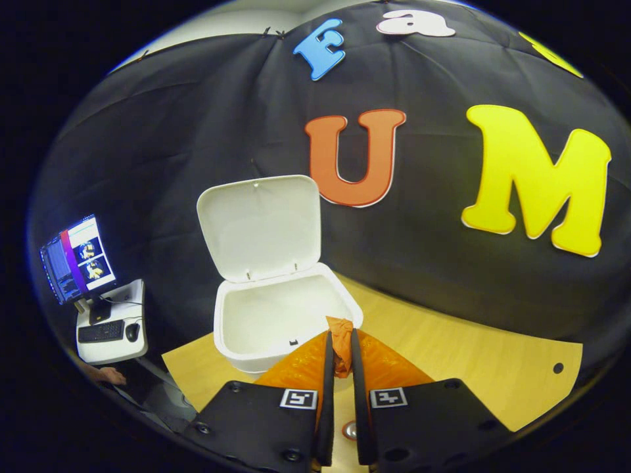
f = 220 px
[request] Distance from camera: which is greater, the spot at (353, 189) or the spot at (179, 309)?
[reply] I think the spot at (179, 309).
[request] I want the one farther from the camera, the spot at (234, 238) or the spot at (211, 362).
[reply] It would be the spot at (211, 362).
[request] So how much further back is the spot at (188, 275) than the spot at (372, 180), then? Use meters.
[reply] Around 0.333 m deeper.
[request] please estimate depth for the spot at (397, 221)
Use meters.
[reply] About 0.485 m.
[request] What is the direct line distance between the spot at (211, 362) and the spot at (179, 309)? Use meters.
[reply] It's about 0.640 m.
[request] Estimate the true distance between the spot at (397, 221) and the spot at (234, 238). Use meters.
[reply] About 0.371 m, straight-line.
